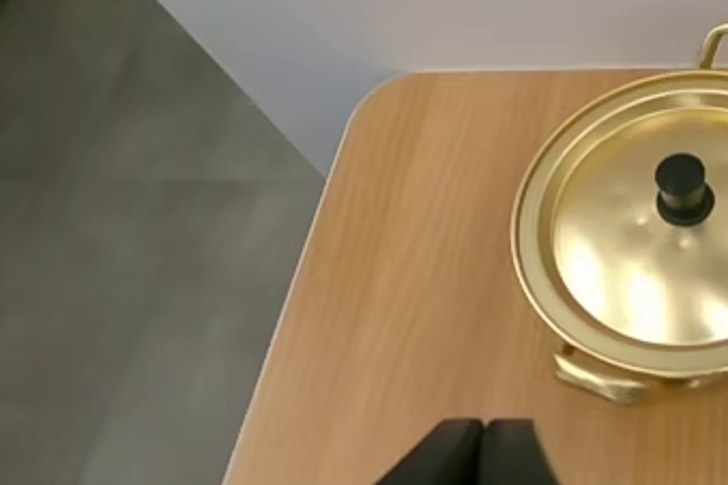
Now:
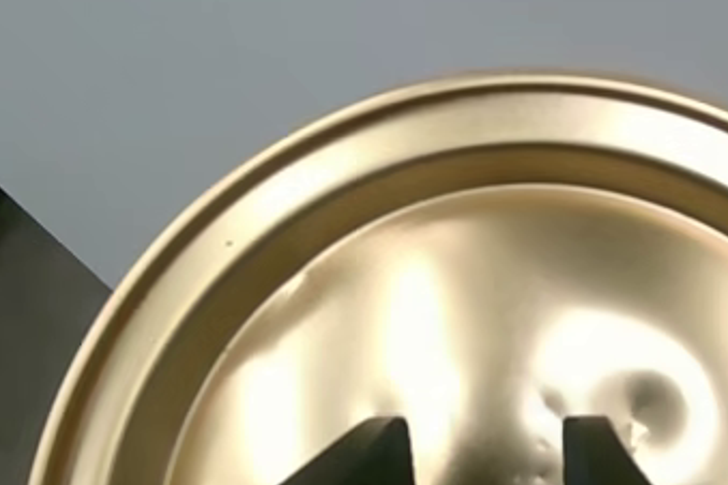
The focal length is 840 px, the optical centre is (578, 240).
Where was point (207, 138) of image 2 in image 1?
out of view
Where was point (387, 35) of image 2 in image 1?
out of view
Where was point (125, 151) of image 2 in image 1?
out of view
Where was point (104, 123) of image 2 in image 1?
out of view
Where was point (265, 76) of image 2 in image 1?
out of view
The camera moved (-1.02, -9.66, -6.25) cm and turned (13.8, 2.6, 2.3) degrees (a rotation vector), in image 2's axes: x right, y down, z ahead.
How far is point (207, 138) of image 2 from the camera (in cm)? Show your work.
Match in image 1: out of view, so can't triangulate
Depth by eye ≈ 44.6 cm
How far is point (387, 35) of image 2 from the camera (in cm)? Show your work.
Match in image 1: out of view, so can't triangulate
Depth by eye ≈ 38.5 cm
